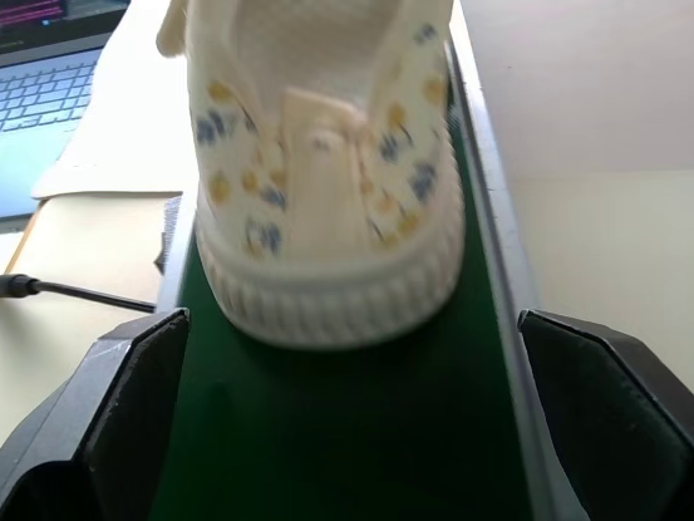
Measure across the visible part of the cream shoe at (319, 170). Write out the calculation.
Actual size ≈ 5.7 cm
Opposite edges: (200, 177), (453, 163)
Apparent size = √((453 − 200)² + (177 − 163)²) = 253 px
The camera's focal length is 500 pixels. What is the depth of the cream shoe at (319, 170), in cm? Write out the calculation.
Depth = focal length × actual size / apparent size = 500 × 5.7 / 253 = 11.3 cm
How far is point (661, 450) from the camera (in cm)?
6.2
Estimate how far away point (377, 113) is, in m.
0.107
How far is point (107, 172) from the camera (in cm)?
26.8
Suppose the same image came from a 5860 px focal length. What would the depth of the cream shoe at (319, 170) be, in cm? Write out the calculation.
Depth = focal length × actual size / apparent size = 5860 × 5.7 / 253 = 132.0 cm
